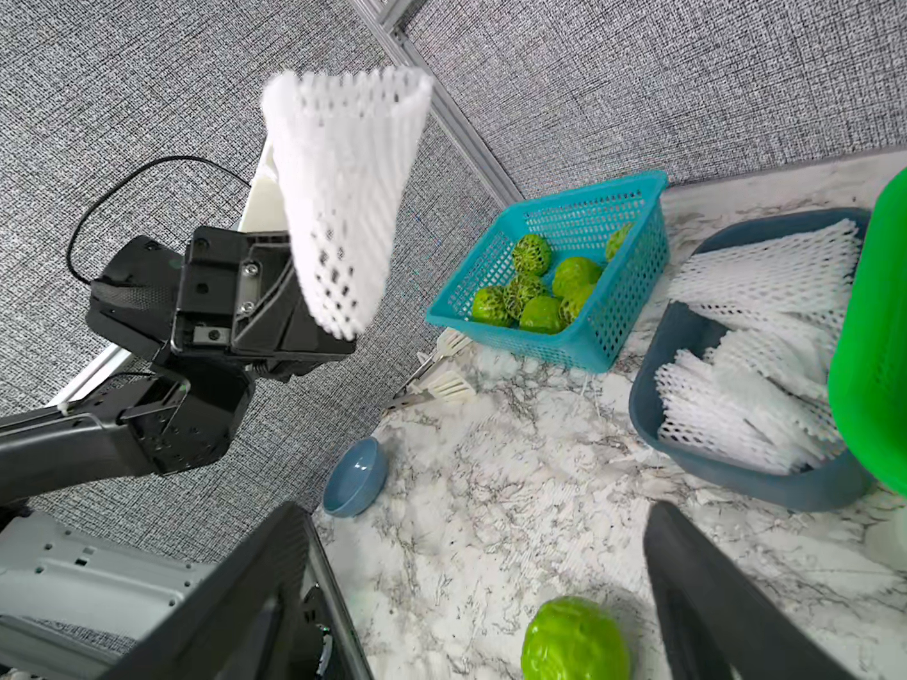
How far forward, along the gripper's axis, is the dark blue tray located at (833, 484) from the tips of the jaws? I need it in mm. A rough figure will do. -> 127 millimetres
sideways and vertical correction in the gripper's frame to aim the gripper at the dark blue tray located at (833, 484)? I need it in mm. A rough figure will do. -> 218 millimetres right, 135 millimetres down
